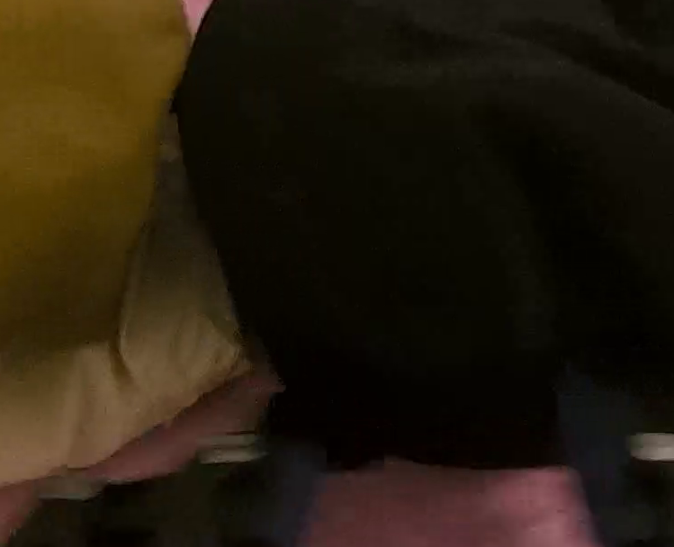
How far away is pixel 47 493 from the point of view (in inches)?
3.03

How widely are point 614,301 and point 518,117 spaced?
41 mm

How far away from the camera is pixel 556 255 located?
0.10m

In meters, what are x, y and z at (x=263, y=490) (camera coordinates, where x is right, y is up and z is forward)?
(-0.012, -0.033, 0.080)

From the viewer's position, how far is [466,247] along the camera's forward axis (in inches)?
3.87

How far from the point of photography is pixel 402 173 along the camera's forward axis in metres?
0.10

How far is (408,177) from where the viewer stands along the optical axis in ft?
0.33

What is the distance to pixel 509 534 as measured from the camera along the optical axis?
11.8cm

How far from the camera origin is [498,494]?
0.405ft

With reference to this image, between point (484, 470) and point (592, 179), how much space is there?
0.240 feet

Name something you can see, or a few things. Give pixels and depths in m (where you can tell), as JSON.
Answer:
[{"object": "cream pillow", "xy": [81, 396]}, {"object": "black garment", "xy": [605, 162], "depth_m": 0.095}]

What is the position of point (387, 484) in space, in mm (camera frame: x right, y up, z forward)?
(10, -51, 127)

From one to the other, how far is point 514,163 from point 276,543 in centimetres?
7.9

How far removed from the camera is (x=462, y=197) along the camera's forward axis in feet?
0.33
